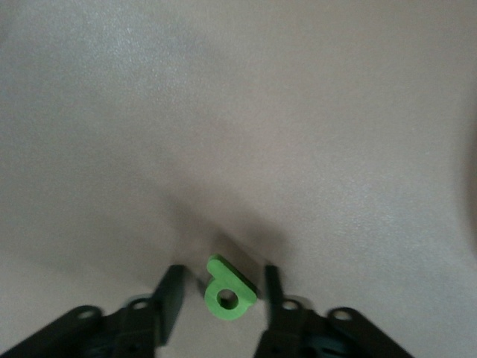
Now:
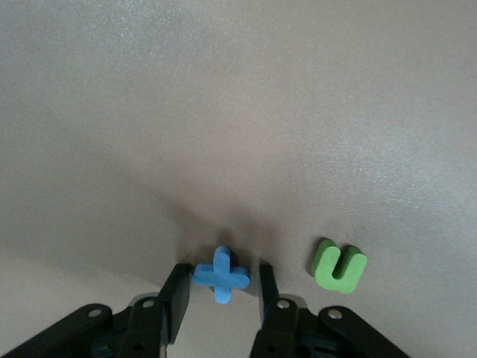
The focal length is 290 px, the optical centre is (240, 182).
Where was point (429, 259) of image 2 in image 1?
out of view
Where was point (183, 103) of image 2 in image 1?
[37, 270]
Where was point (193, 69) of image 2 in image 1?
[45, 245]
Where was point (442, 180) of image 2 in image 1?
hidden
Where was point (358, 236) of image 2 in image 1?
out of view
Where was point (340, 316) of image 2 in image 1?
on the gripper
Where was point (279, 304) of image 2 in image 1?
on the gripper
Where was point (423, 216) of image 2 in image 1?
out of view
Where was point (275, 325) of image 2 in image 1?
on the gripper
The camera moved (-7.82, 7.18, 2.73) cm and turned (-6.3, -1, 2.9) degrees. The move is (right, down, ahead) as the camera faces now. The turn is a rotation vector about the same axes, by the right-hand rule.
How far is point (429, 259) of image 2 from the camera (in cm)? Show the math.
Same point in image 1: out of view, so can't triangulate
Depth: about 15.2 cm
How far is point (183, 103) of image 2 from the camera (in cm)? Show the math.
Same point in image 1: (37, 270)
Lens distortion: small
Corrected for the turn = (37, 270) rotated by (6.3, 1, -2.9) degrees = (54, 245)
Disparity in y = 245 - 103 = 142 px
Pixels from centre = 245 - 182 = 63 px
Depth = (focal length * move down - pixels from centre * move ahead) / disparity = (290 * 7.18 - 63 * 2.73) / 142 = (2082.2 - 171.99) / 142 = 1910.21 / 142 = 13.5 cm
